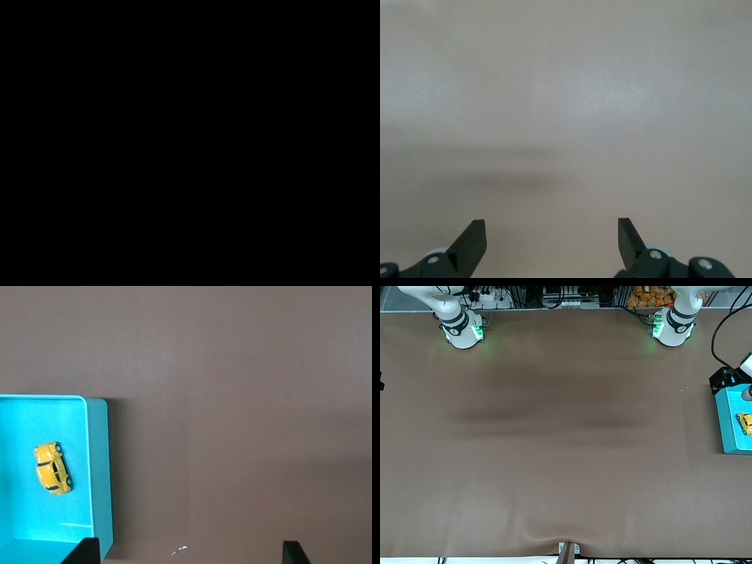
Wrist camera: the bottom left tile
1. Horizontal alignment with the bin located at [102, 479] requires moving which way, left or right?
left
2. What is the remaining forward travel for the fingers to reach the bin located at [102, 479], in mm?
404
